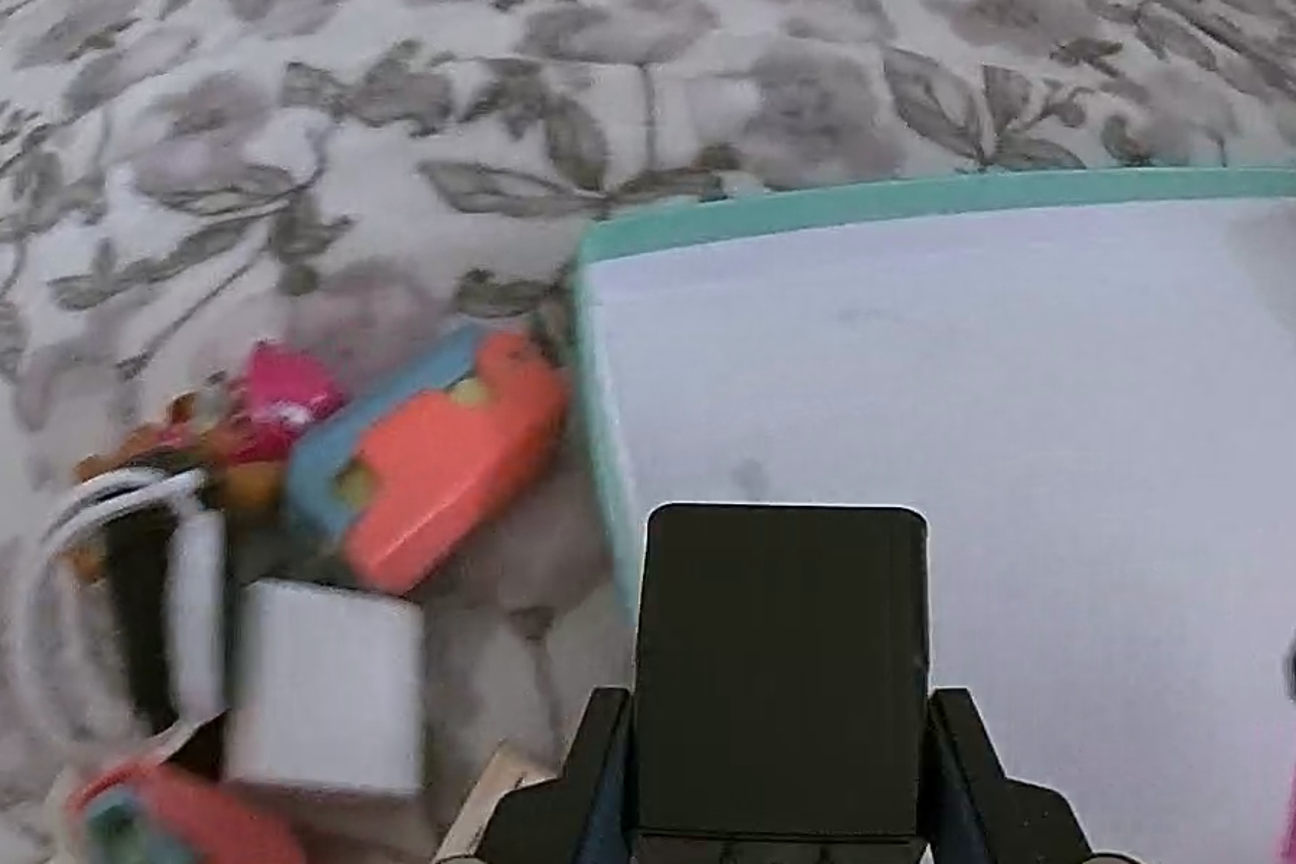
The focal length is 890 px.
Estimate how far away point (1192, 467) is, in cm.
23.4
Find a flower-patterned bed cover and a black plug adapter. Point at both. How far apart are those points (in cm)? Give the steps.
Flower-patterned bed cover: at (338, 123), depth ~ 25.4 cm
Black plug adapter: at (779, 710), depth ~ 11.4 cm
Gap across the image ~ 21.0 cm
Depth gap = 25.4 - 11.4 = 14.0 cm
Straight-line distance = sqrt(gap across the image**2 + depth gap**2) = sqrt(21.0**2 + 14.0**2) = 25.2 cm
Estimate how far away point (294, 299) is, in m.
0.227
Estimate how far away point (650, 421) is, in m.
0.221
